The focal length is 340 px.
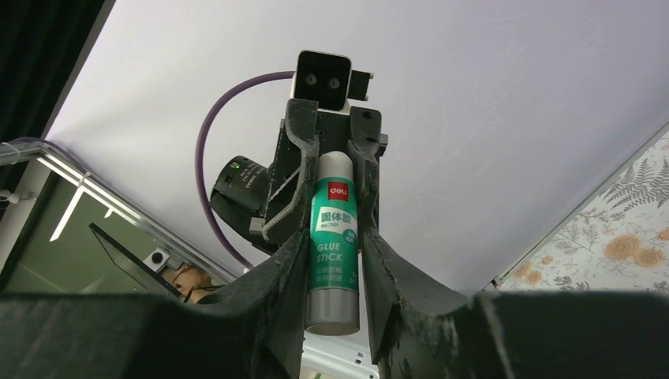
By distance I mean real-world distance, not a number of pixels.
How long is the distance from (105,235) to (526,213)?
82.1 cm

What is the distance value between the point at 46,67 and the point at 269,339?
8.446 feet

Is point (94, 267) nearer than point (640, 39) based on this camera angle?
No

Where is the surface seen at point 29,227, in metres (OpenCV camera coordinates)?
(-2.301, 0.257, 2.519)

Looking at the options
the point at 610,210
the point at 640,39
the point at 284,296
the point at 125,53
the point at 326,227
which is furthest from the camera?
the point at 125,53

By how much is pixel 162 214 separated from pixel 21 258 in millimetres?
2859

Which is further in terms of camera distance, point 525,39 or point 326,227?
point 525,39

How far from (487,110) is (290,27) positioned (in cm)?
40.4

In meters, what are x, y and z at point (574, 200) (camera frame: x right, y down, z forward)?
(0.464, 0.015, 0.662)

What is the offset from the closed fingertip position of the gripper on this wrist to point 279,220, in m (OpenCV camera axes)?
(-0.029, -0.004, 0.025)

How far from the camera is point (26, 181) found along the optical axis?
234.0cm

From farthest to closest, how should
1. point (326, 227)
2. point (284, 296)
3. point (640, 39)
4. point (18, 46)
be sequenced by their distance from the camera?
point (18, 46)
point (640, 39)
point (326, 227)
point (284, 296)

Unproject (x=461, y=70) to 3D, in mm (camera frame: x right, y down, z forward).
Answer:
(230, -228, 630)

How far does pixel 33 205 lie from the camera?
2.40 meters

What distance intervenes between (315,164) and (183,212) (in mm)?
701

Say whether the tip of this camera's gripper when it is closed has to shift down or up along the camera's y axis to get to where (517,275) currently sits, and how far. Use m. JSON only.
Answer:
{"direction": "down", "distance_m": 0.133}

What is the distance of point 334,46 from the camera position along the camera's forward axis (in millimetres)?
637

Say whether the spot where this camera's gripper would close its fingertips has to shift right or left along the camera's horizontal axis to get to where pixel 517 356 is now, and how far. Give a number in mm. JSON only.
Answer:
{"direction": "right", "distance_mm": 17}

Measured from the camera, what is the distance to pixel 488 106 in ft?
2.11

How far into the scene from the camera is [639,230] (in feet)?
1.56

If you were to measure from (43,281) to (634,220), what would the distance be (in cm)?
363.5

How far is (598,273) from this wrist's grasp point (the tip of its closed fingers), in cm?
51.5

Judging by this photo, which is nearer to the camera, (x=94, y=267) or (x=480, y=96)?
(x=480, y=96)

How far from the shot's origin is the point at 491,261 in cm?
73.1

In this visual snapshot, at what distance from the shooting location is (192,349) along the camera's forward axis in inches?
1.51

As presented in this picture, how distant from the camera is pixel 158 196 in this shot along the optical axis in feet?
2.49

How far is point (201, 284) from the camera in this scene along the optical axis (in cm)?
76.7
